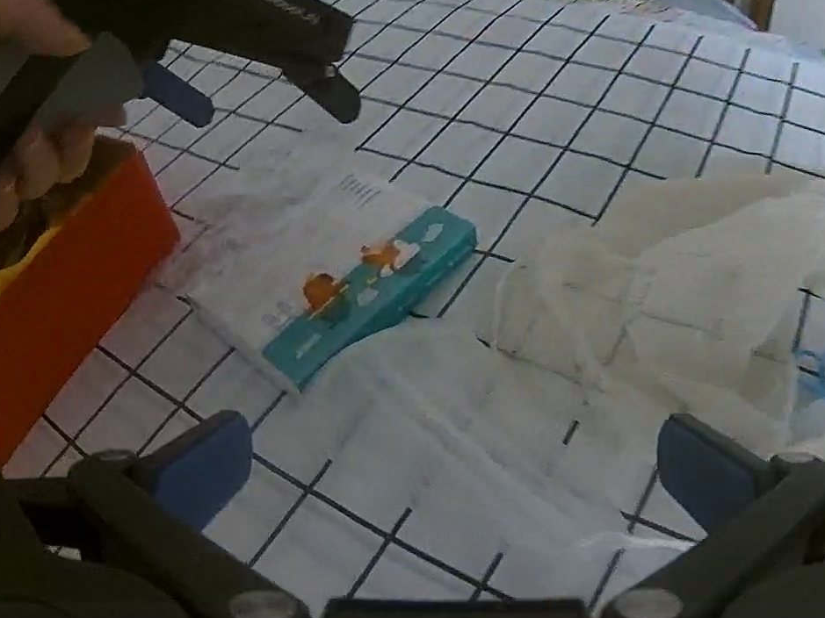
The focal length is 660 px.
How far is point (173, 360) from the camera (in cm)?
28.7
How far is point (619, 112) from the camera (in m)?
0.391
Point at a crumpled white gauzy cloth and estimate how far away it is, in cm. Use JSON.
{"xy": [701, 264], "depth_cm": 23.8}
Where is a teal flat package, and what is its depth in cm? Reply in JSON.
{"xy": [376, 300], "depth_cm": 27.6}
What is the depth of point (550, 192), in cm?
34.5
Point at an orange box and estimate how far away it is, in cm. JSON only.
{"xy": [32, 319], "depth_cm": 25.8}
